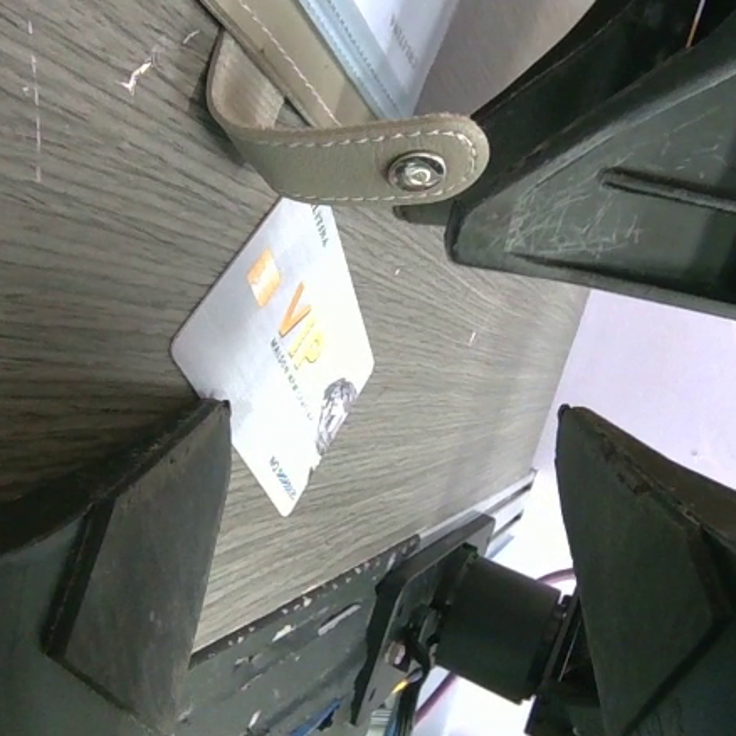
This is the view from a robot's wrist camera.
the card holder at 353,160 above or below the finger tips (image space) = above
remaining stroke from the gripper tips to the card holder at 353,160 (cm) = 1.5
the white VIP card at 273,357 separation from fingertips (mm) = 34
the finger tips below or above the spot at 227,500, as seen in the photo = above
